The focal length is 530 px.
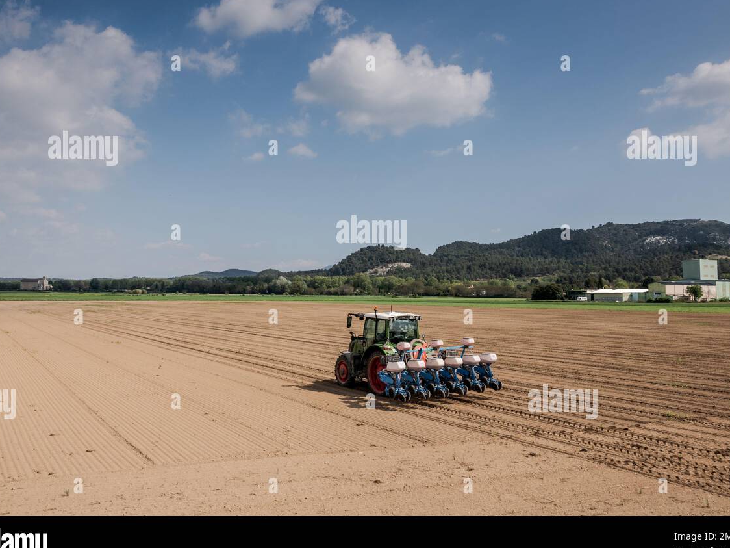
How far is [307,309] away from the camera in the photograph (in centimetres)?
6087

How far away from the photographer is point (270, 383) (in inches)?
602

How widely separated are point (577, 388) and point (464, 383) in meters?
3.20

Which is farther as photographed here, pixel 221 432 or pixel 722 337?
pixel 722 337

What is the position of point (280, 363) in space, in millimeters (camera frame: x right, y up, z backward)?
(-3099, -3260, -19422)

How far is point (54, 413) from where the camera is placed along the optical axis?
1173 centimetres

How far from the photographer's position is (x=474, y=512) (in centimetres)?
606

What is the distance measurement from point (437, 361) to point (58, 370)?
13215 millimetres

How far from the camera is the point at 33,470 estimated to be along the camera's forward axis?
799 centimetres

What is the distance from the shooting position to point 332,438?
966 cm

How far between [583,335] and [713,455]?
21416mm

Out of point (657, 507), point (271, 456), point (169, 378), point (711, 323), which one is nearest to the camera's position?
point (657, 507)

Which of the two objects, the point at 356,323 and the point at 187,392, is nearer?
the point at 187,392

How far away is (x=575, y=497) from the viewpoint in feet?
21.5

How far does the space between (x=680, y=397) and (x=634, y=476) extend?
6.45m

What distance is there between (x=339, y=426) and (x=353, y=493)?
3763mm

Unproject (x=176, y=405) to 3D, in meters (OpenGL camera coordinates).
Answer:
(-4.40, -3.08, -12.42)

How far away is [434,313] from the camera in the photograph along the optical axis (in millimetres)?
52696

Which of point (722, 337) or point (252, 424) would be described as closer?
point (252, 424)

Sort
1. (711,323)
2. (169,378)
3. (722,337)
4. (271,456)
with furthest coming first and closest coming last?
(711,323) → (722,337) → (169,378) → (271,456)

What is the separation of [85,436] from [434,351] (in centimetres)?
774

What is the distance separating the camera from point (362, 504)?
21.0 feet

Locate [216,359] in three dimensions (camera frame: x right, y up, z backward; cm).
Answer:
(-579, -332, -2072)
